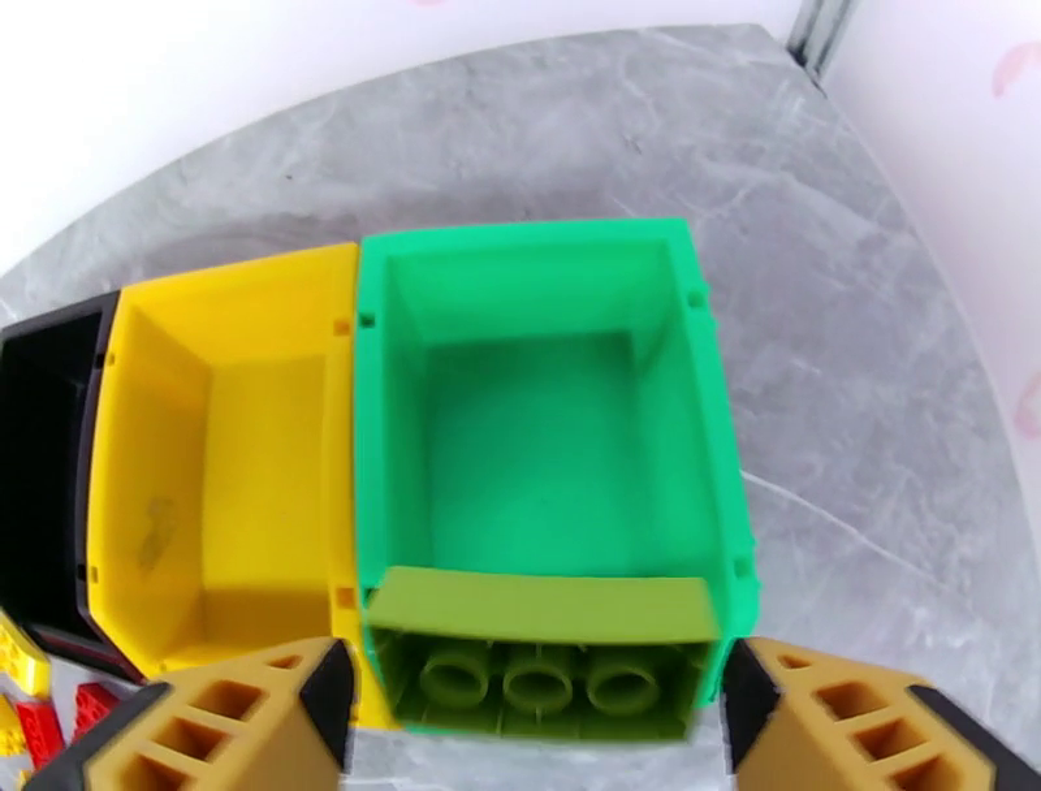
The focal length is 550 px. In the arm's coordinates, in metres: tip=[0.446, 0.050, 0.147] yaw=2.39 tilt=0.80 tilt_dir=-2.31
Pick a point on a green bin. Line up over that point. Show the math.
Green bin: at (561, 247)
Going straight down, the gripper lands at: (542, 618)
Offset right in the image: about 0.007 m
Offset up in the image: about 0.129 m
Image right, in the arm's axes = (cos(yaw), sin(yaw)) = (cos(2.39), sin(2.39)) = (-0.731, 0.683)
Image up, in the arm's axes = (-sin(yaw), cos(yaw)) = (-0.683, -0.731)
Move = offset right * image right + offset up * image up = 0.007 * (-0.731, 0.683) + 0.129 * (-0.683, -0.731) = (-0.093, -0.090) m
New position = tip + move = (0.446, 0.050) + (-0.093, -0.090) = (0.353, -0.040) m
Distance to move = sqrt((-0.093)^2 + (-0.090)^2) = 0.129 m
Lined up already (within 0.02 m)? 0.129 >= 0.02, so no
